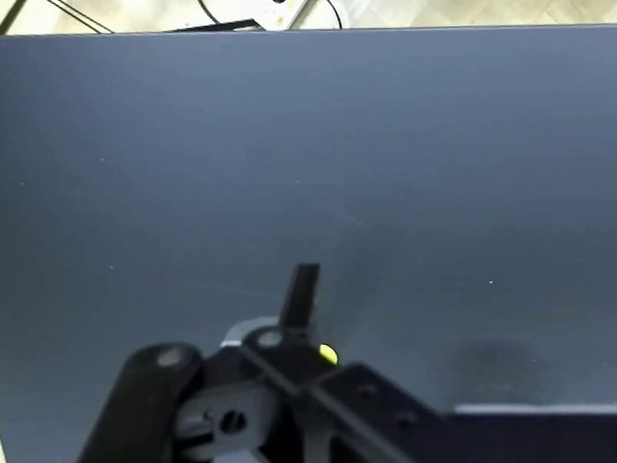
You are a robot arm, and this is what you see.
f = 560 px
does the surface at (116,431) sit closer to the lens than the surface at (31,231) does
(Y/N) Y
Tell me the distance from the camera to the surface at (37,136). around 569 mm
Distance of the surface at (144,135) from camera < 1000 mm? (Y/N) Y
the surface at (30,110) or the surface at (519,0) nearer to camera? the surface at (30,110)
